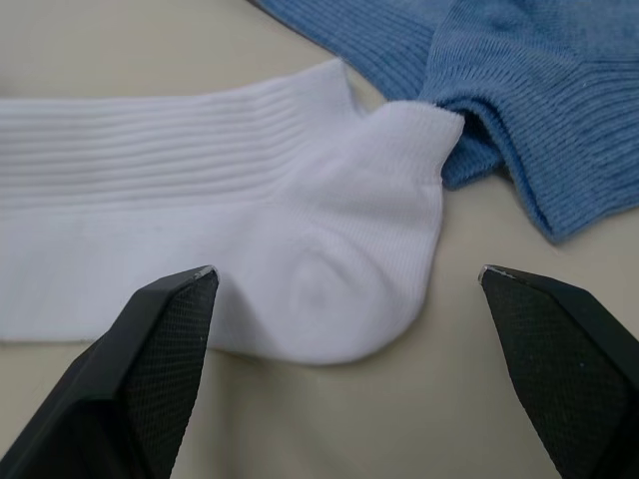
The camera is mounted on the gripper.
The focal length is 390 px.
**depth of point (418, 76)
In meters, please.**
Approximately 0.138 meters.

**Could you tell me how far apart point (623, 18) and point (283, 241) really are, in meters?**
Approximately 0.144 meters.

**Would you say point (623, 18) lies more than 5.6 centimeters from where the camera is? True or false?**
True.

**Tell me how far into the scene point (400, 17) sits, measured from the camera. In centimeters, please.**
Approximately 15.6 centimeters.

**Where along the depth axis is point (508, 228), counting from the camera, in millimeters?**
Approximately 113 millimeters.

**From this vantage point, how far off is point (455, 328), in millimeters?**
Approximately 100 millimeters.

